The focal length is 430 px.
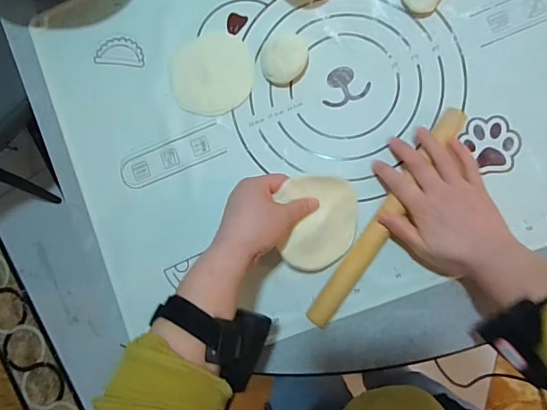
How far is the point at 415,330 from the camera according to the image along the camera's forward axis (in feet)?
1.59

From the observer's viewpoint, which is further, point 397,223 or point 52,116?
point 52,116

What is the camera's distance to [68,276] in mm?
1397

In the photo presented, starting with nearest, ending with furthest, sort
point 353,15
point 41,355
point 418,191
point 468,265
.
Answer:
point 468,265 → point 418,191 → point 353,15 → point 41,355

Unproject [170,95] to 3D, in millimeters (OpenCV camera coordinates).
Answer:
(-129, -137, 534)

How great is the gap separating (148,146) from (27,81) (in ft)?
0.64

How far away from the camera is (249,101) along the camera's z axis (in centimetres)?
52.3

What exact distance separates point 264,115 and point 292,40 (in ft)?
0.30

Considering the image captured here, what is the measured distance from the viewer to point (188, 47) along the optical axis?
1.755ft

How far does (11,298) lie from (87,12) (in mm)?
1201

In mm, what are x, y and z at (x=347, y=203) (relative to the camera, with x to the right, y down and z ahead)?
(82, -2, 477)

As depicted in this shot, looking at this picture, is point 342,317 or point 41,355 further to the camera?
point 41,355

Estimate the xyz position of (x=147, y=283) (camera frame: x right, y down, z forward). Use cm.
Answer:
(-15.5, 9.7, 53.0)

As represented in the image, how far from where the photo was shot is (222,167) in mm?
527

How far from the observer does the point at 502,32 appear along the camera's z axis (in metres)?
0.49

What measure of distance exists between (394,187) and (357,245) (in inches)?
3.01

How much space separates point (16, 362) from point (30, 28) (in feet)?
4.03

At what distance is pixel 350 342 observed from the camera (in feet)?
1.61

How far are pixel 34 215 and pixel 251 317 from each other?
126.5cm

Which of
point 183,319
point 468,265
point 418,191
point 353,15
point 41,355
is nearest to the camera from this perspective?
point 183,319

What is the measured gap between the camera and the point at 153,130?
0.54 metres

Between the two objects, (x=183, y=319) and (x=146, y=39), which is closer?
(x=183, y=319)

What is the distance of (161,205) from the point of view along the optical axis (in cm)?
53.1
